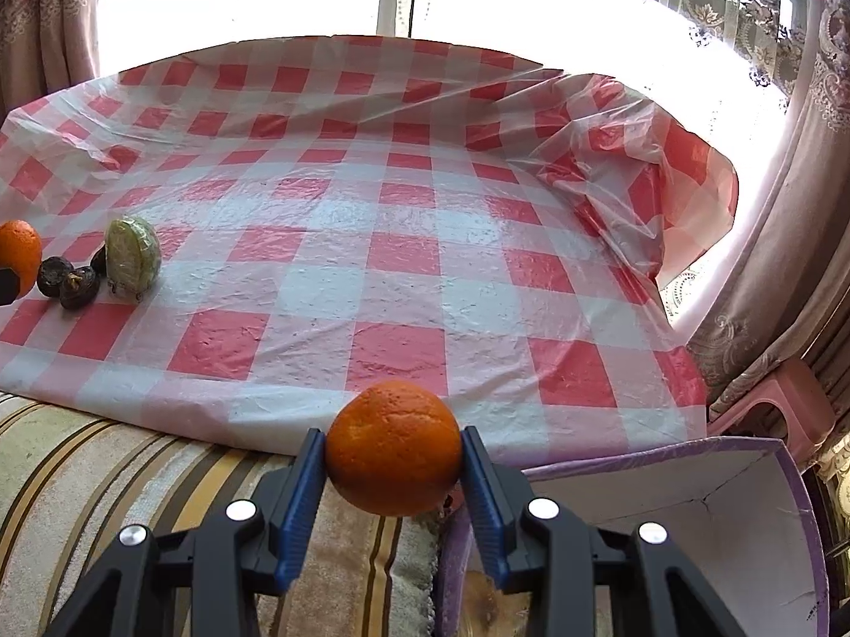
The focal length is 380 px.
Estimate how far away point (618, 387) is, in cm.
21.8
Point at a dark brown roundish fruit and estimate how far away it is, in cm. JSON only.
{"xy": [80, 286], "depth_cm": 22.4}
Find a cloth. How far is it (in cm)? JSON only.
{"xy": [465, 223], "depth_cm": 33.8}
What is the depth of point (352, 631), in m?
0.121
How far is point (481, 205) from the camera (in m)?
0.371
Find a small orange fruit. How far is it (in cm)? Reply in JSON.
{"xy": [394, 452], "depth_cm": 9.9}
